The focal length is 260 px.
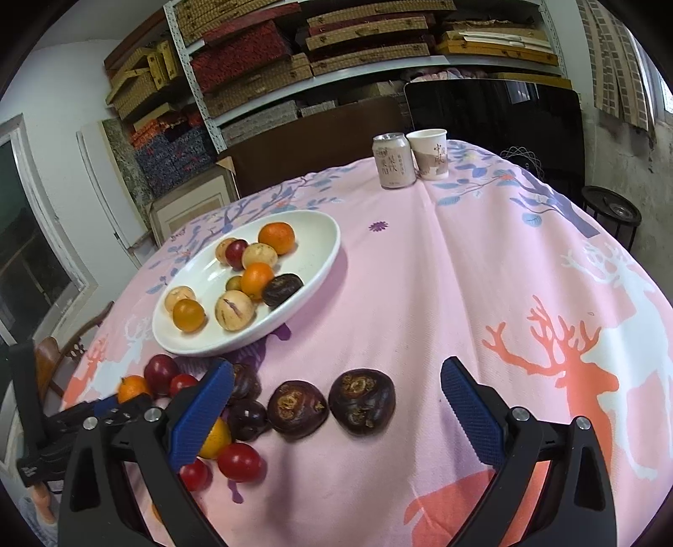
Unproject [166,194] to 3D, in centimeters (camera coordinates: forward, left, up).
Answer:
(115.2, 96.2, 52.2)

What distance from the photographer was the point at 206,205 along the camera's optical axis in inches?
45.93

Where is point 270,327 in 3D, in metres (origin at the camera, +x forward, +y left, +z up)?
(0.204, 0.055, -0.032)

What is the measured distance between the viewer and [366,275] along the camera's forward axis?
0.262 metres

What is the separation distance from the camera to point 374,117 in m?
0.949

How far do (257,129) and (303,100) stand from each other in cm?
26.4

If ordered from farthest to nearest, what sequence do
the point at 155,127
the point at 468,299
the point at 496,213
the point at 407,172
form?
the point at 155,127 → the point at 407,172 → the point at 496,213 → the point at 468,299

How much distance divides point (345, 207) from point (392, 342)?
27.4cm

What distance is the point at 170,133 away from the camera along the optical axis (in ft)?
3.587

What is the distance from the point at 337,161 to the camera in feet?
3.526

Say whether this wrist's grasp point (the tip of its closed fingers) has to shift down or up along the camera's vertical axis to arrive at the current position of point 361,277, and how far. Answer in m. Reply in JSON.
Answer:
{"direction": "up", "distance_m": 0.047}

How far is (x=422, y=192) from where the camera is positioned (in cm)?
37.8

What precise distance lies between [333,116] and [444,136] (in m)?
0.816

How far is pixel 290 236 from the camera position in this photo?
31.3cm

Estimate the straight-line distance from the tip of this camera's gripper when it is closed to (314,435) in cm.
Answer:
6.9

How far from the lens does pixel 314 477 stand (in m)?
0.130

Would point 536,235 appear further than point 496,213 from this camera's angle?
No

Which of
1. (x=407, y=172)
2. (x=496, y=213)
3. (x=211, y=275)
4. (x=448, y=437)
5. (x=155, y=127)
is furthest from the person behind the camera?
(x=155, y=127)

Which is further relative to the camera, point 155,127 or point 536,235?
point 155,127

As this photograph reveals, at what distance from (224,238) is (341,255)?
0.680 ft

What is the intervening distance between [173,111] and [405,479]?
6.186ft

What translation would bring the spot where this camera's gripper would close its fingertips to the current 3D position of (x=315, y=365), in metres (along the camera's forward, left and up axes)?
(0.070, 0.019, -0.025)

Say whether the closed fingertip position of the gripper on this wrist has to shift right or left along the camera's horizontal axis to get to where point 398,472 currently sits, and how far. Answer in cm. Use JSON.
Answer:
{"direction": "right", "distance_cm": 3.3}

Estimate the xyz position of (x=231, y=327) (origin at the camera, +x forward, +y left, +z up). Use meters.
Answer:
(0.230, 0.101, -0.038)

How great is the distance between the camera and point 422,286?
0.225 metres

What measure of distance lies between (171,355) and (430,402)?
0.283m
